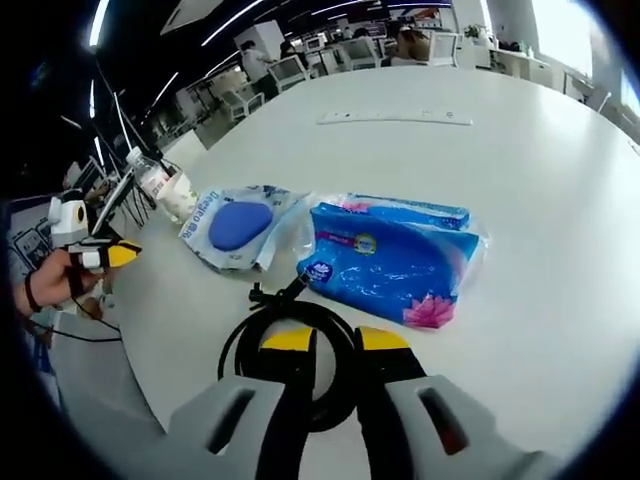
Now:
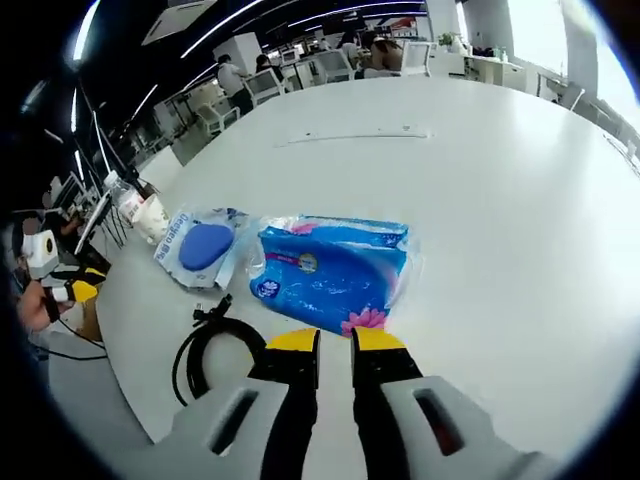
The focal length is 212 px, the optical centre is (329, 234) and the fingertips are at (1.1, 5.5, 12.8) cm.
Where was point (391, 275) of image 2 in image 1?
[459, 260]
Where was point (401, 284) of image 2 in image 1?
[471, 270]
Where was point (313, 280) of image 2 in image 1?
[371, 263]
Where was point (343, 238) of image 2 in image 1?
[404, 219]
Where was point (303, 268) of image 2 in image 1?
[360, 250]
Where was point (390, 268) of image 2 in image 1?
[458, 253]
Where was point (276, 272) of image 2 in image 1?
[328, 254]
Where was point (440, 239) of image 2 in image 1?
[495, 227]
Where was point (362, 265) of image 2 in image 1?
[427, 248]
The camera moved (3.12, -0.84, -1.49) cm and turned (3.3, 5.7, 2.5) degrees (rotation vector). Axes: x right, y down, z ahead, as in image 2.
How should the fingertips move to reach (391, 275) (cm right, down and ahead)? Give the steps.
Match in image 1: (459, 260)
Lens distortion: too large to triangulate
Depth by eye ≈ 14.5 cm
Right of the camera ≈ 4.4 cm
Down from the camera ≈ 2.9 cm
From the fingertips = (right, down, depth) − fingertips = (4.4, 2.9, 14.5) − (1.1, 5.5, 12.8) = (3.3, -2.6, 1.7) cm
Would the fingertips close on that exact spot? no
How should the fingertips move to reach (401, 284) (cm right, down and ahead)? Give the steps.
Match in image 1: (471, 270)
Lens distortion: too large to triangulate
Depth by eye ≈ 16.5 cm
Right of the camera ≈ 6.0 cm
Down from the camera ≈ 4.1 cm
From the fingertips = (right, down, depth) − fingertips = (6.0, 4.1, 16.5) − (1.1, 5.5, 12.8) = (4.9, -1.4, 3.7) cm
Would the fingertips close on that exact spot? no
